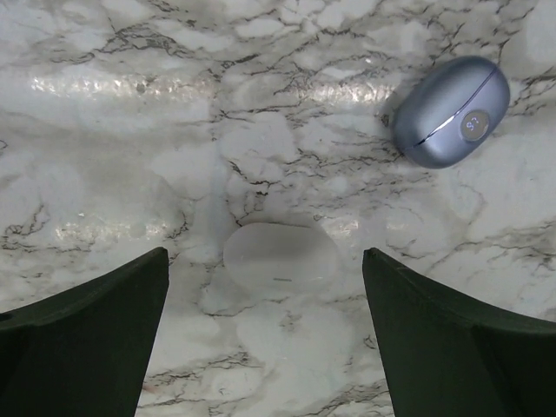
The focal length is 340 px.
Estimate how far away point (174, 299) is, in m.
0.212
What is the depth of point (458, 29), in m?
0.189
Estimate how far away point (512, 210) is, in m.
0.224
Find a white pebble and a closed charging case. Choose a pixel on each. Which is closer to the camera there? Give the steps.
White pebble: pixel (281, 256), depth: about 21.2 cm
Closed charging case: pixel (450, 111), depth: about 17.3 cm
Depths: 17.3 < 21.2
Closer: closed charging case
